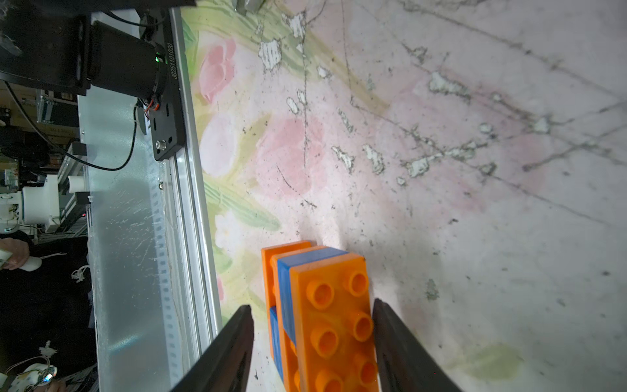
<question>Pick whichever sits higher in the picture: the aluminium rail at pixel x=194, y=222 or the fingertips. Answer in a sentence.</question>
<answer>In the picture, the aluminium rail at pixel x=194, y=222 appears higher than the fingertips.</answer>
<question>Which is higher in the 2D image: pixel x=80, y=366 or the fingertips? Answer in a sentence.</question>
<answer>In the 2D image, the fingertips appear higher than pixel x=80, y=366.</answer>
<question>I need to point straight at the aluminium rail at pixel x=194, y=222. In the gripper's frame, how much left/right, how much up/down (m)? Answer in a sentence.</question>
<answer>It's 0.135 m left and 0.055 m down in the gripper's frame.</answer>
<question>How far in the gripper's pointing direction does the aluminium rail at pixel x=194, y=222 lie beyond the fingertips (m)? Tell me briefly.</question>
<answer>0.148 m.</answer>
